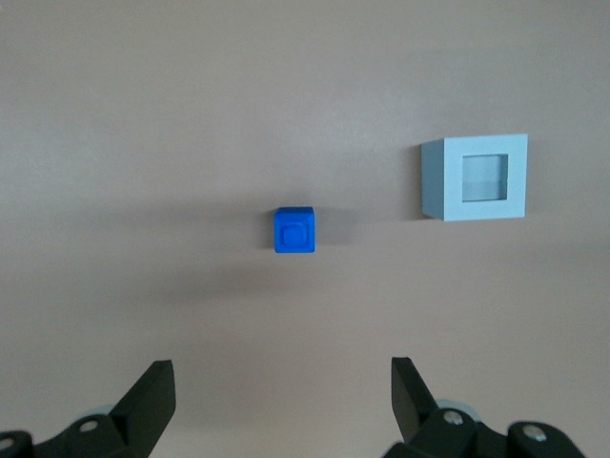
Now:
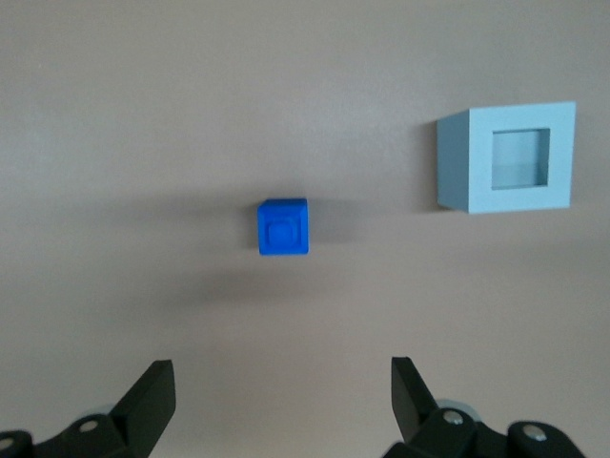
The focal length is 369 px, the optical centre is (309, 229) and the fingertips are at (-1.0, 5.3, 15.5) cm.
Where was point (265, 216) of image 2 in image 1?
[280, 221]
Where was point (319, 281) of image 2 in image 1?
[323, 277]
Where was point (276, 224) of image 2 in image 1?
[290, 228]
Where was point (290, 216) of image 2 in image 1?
[300, 222]
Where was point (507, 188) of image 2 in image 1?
[475, 201]
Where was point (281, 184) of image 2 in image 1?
[292, 195]
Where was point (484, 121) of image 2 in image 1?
[456, 148]
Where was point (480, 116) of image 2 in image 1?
[453, 144]
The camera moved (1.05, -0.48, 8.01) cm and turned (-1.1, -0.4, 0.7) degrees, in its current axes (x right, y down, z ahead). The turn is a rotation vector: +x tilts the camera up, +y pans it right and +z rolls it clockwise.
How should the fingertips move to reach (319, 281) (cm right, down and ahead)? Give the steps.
In image 1: (323, 277)
Lens distortion: small, but the parallax is too slight for a reliable depth
Depth ≈ 41.8 cm
Right of the camera = (x - centre x) × depth / focal length = (319 - 309) × 41.8 / 369 = 1.1 cm
Down from the camera = (y - centre y) × depth / focal length = (281 - 229) × 41.8 / 369 = 5.9 cm
Offset = (right, down, depth) - fingertips = (1.1, 5.9, 41.8) - (-1.0, 5.3, 15.5) = (2.1, 0.6, 26.3) cm
Between the fingers? no
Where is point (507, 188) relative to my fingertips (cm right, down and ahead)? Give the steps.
In image 1: (475, 201)
Lens distortion: small
Without the rotation = (475, 201) rotated by (1.1, 0.4, -0.7) degrees = (478, 192)
Disparity in x = 478 - 507 = -29 px
Pixels from centre = 478 - 309 = 169 px
Depth = (focal length × move right - pixels from centre × move ahead) / disparity = (369 × 1.05 - 169 × 8.01) / (-29) = (387.45 - 1353.69) / (-29) = -966.24 / (-29) = 33.3 cm
Right of the camera ≈ 18.1 cm
Down from the camera ≈ -3.7 cm
Offset = (right, down, depth) - fingertips = (18.1, -3.7, 33.3) - (-1.0, 5.3, 15.5) = (19.1, -9.0, 17.8) cm
Between the fingers? no
